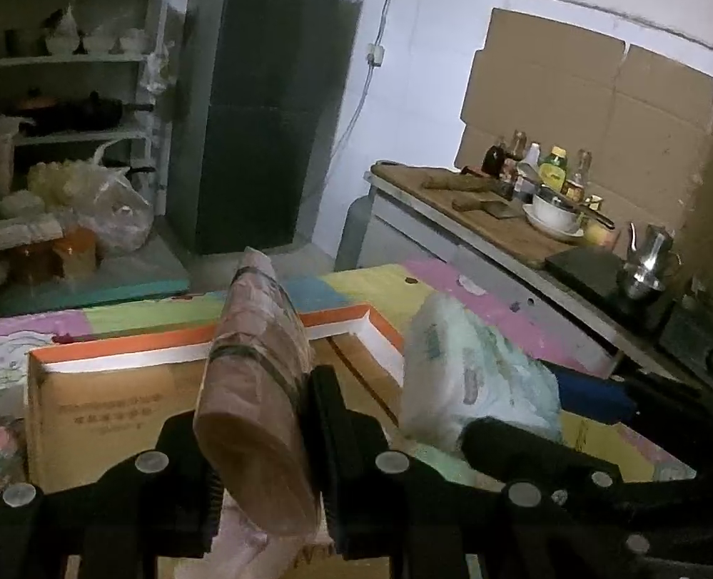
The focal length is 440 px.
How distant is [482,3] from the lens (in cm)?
138.3

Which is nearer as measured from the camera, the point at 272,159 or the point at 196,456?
the point at 196,456

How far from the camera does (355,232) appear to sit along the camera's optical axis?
5.164 feet

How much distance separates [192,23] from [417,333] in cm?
206.1

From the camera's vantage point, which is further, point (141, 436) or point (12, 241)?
point (12, 241)

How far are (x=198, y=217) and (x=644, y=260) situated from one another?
177.5 cm

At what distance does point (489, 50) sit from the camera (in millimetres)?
1410

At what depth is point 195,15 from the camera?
5.217 ft

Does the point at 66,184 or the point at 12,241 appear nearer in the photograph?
the point at 12,241

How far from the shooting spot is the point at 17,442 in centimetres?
16.8

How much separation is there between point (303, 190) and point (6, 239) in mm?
1756

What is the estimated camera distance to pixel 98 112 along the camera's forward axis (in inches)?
59.40

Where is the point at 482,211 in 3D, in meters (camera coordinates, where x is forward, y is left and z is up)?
(1.126, -0.342, 0.201)

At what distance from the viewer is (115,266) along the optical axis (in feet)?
2.906

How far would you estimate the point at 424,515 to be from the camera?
0.068m

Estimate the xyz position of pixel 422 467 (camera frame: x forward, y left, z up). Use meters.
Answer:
(0.081, -0.014, -0.035)

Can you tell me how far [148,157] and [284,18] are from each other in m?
0.860

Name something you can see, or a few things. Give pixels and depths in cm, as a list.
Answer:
- open cardboard box (106, 409): 25.6 cm
- brown pack (253, 381): 8.4 cm
